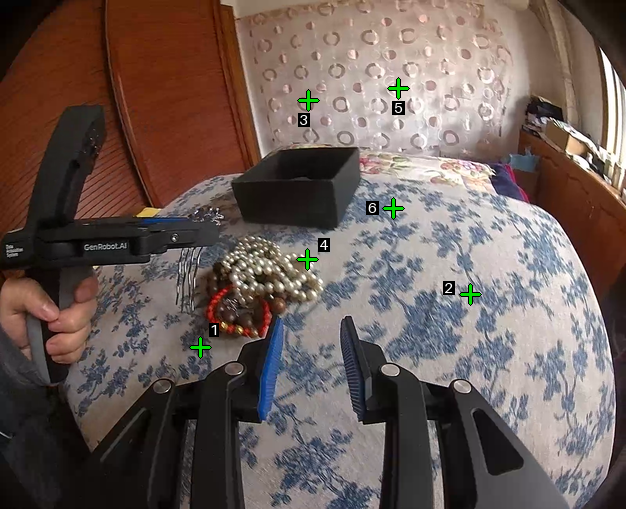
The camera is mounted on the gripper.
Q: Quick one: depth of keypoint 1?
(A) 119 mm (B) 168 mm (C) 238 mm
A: (B)
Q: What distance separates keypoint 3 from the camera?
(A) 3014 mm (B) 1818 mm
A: (B)
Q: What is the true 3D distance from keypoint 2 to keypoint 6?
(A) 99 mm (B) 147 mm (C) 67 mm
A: (B)
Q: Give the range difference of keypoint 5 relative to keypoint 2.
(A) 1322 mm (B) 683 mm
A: (A)
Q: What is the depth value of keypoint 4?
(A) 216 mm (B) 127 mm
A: (A)
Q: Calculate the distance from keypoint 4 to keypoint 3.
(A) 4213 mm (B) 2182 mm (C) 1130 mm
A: (B)
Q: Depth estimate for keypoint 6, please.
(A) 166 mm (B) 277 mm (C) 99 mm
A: (B)
